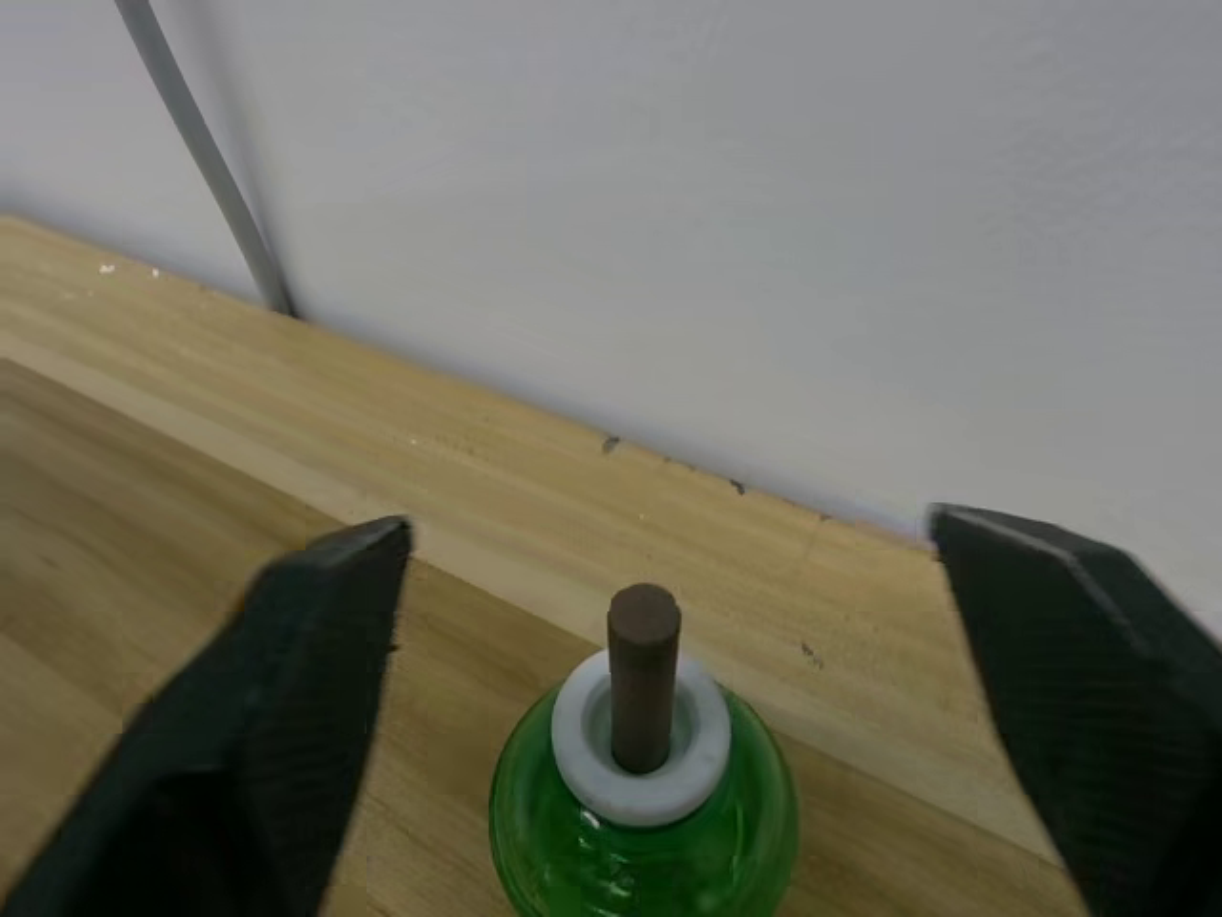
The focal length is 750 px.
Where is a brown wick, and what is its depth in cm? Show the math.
Position in the image: (642, 619)
Edges: (644, 585), (644, 772)
Size in the image = 772 - 585 = 187 px
Real size ≈ 2.4 cm
Depth = focal length · real size / size in the image = 750 · 2.4 / 187 = 9.6 cm
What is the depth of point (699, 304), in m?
0.174
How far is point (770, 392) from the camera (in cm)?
17.9
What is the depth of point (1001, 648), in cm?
8.0
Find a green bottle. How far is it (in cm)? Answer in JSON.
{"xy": [694, 839], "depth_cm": 9.7}
